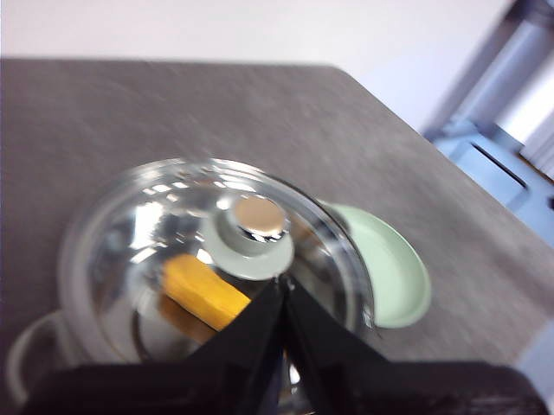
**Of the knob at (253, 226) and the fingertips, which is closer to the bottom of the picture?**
the fingertips

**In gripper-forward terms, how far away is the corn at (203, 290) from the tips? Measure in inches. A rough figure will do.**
6 inches

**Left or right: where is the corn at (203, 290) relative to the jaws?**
left

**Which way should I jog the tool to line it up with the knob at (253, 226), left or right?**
left

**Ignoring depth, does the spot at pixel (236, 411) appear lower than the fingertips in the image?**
yes

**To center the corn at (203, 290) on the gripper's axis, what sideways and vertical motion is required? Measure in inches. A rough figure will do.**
2 inches to the left / 4 inches down

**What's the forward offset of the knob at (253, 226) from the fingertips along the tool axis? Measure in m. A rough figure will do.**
0.12 metres

